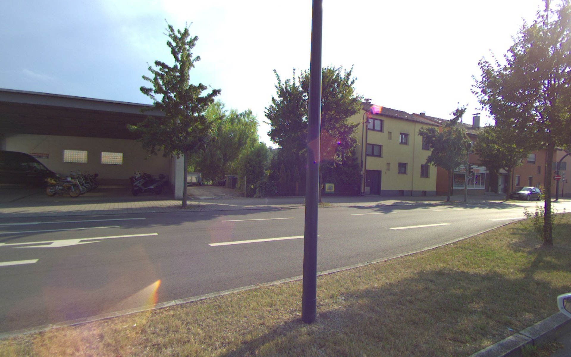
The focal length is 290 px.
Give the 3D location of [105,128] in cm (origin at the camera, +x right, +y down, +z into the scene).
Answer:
(-1596, -439, 2560)

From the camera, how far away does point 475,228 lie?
30.5ft

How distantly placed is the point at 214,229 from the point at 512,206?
20501mm

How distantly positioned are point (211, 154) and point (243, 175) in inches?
218

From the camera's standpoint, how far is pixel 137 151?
33259mm

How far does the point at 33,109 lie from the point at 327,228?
738 inches

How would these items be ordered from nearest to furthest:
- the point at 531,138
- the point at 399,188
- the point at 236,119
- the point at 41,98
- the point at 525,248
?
1. the point at 525,248
2. the point at 531,138
3. the point at 41,98
4. the point at 399,188
5. the point at 236,119

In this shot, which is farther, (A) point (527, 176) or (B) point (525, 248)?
(A) point (527, 176)

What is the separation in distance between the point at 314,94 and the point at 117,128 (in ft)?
92.7

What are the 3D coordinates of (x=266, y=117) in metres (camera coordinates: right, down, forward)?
(-1.25, -3.66, 17.55)

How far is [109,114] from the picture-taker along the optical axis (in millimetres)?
18989

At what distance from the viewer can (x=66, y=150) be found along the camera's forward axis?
100 feet

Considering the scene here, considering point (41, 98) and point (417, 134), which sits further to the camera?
point (417, 134)

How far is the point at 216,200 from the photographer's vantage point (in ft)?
54.1

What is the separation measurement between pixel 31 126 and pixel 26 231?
69.6ft

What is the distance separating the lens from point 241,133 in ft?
95.2

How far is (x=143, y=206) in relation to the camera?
1329 cm

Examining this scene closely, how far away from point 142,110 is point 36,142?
70.4 feet

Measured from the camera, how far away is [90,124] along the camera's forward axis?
2172cm

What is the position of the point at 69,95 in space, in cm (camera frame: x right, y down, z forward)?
(-1084, -407, 1452)

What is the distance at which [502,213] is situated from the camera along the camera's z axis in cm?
1452

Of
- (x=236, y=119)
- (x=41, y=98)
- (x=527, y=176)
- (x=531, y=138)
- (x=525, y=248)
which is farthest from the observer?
(x=527, y=176)

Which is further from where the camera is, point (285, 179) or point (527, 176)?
point (527, 176)
